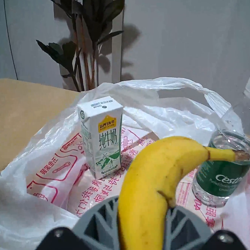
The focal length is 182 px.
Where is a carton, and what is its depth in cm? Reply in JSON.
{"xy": [101, 140], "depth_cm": 24.4}
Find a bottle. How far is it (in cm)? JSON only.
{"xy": [235, 143], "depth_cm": 19.5}
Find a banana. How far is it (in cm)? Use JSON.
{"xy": [151, 184], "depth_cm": 10.2}
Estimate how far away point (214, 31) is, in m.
1.191
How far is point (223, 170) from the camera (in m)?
0.217
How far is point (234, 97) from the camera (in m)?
1.263
